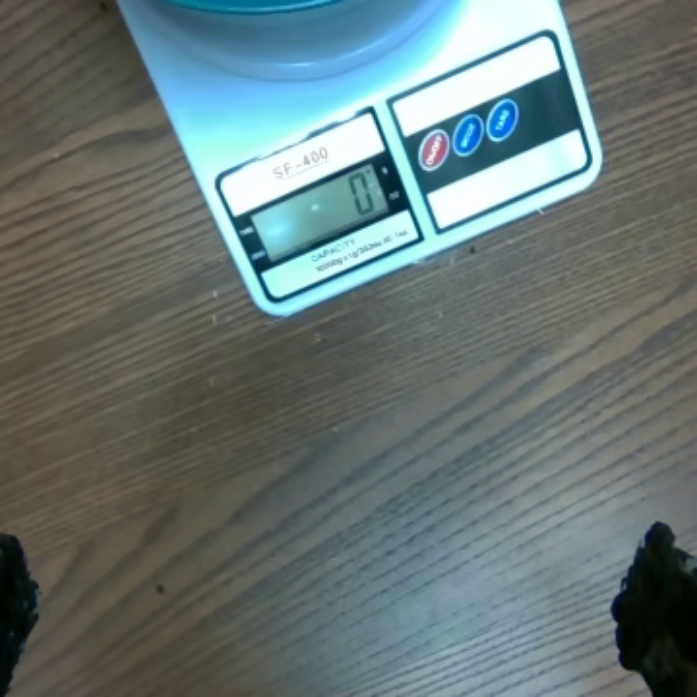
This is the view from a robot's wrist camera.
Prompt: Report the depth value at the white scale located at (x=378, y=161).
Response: Maybe 24.6 centimeters.

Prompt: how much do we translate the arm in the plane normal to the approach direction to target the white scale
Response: Just 1.6 centimeters right and 3.0 centimeters up.

